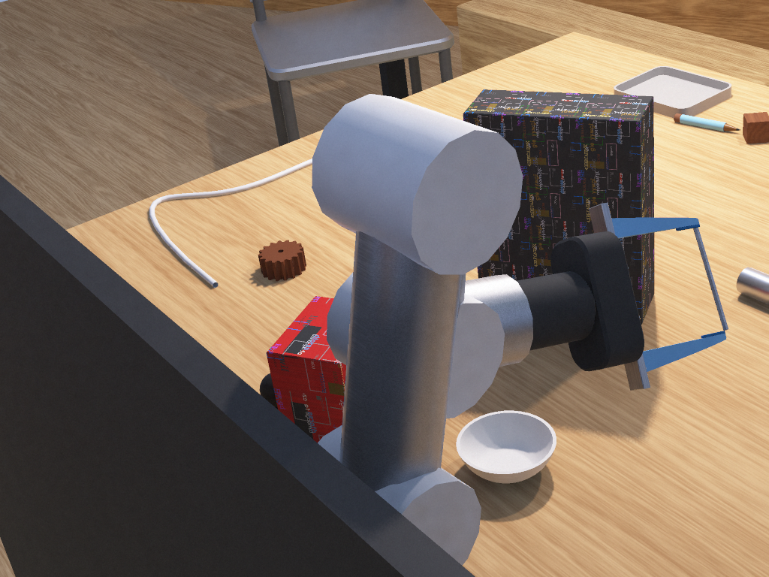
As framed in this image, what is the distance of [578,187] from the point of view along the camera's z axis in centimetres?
108.4

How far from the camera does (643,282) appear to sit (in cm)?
112.3

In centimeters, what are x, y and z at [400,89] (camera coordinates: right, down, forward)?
(4.5, -55.5, 326.0)

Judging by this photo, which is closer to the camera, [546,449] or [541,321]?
[541,321]

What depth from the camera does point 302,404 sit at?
40.15 inches

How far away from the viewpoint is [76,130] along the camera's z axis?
12.281 feet

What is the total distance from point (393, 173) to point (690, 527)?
45.6cm

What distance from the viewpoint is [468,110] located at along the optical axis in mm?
1096

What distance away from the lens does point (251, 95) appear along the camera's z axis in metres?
3.817

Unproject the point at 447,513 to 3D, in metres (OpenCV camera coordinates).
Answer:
(0.036, 0.129, 0.669)

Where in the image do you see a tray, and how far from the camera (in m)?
[677,90], 1.605 m

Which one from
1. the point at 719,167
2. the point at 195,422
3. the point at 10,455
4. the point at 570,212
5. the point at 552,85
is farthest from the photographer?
the point at 552,85

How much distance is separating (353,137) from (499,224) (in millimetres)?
89

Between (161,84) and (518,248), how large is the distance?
307.6 centimetres

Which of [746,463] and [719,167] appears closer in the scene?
[746,463]

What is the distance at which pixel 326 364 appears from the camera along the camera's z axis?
98.3 centimetres

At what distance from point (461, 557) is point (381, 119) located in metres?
0.266

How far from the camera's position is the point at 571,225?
1.108 meters
